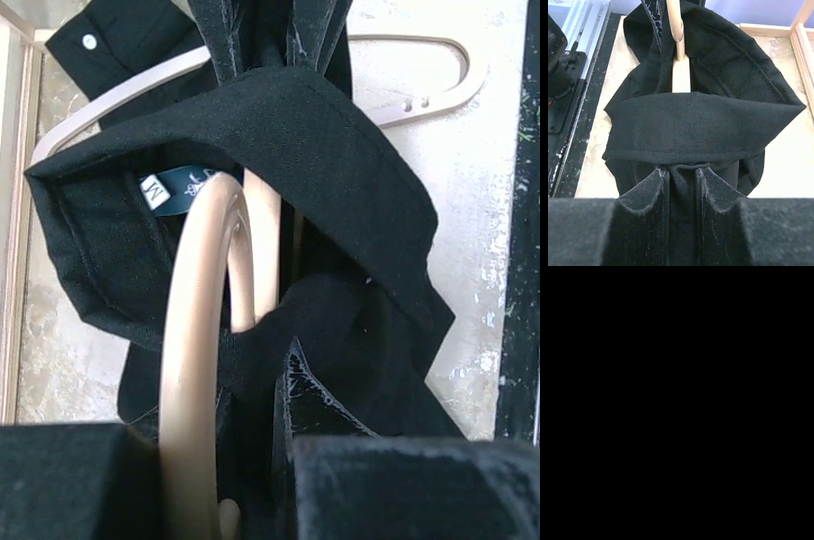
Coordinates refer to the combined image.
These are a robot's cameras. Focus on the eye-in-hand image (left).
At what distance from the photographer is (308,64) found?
12.7cm

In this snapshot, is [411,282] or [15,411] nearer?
[411,282]

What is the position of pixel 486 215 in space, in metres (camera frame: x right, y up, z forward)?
(0.185, 0.046, 0.364)

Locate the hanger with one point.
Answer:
(197,338)

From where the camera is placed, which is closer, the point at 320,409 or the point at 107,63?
the point at 320,409

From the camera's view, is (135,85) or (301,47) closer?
(301,47)

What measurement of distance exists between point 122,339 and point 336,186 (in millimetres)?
337

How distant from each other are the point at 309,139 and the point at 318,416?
0.252 feet

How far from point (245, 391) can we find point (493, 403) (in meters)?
0.335

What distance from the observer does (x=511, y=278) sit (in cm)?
36.1

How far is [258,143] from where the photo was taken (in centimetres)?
11.4

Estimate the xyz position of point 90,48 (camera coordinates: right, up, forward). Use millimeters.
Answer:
(-160, 198, 396)

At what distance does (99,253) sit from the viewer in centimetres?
13.1

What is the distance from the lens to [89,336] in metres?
0.418

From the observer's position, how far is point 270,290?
0.422 feet

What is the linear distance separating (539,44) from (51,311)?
0.503 metres

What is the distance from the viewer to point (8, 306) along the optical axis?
1.344 ft

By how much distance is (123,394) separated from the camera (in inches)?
15.16
